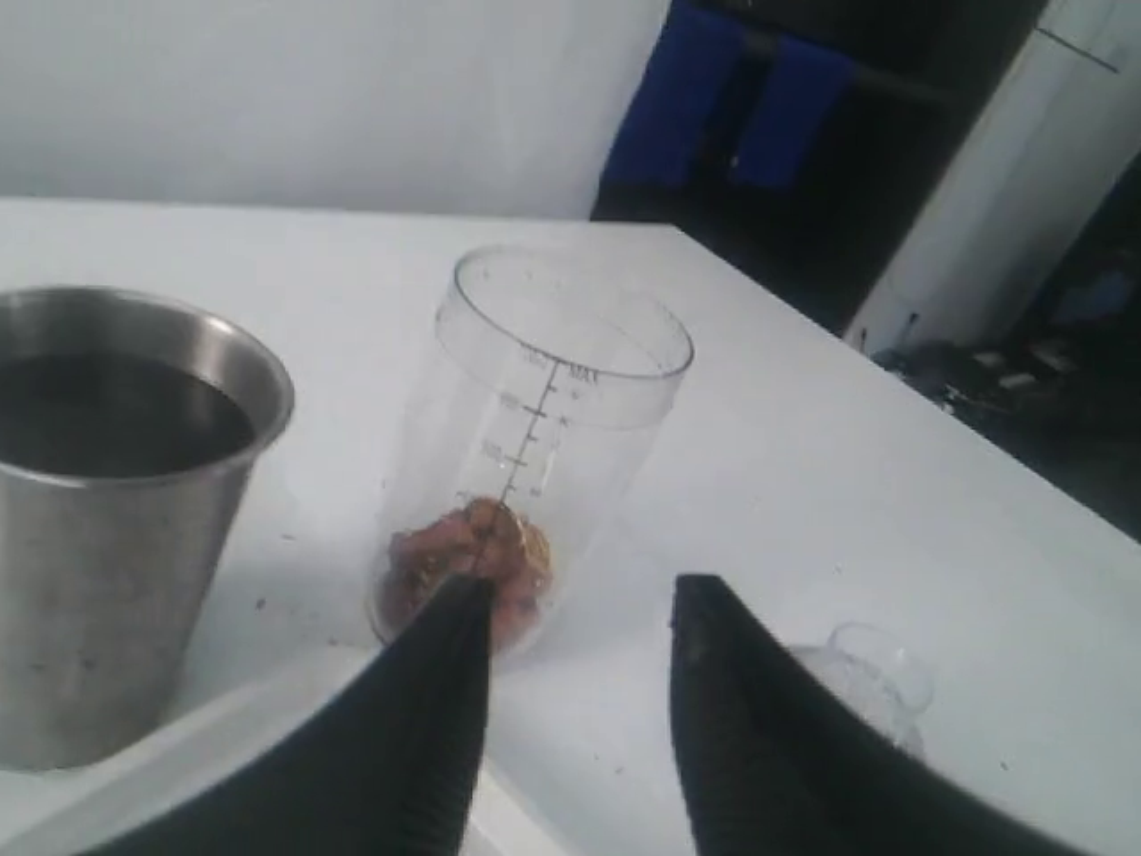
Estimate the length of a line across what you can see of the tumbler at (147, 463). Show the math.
True span ≈ 13.4 cm
Endpoints: (147, 296), (147, 733)
Span in the image = 733 − 296 = 437 px
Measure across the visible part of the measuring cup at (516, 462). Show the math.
True span ≈ 8.1 cm
Endpoints: (402, 428), (620, 493)
Span in the image = √((620 − 402)² + (493 − 428)²) = 227 px
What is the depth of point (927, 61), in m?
2.120
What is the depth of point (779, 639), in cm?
42.9
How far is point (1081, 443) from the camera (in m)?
2.883
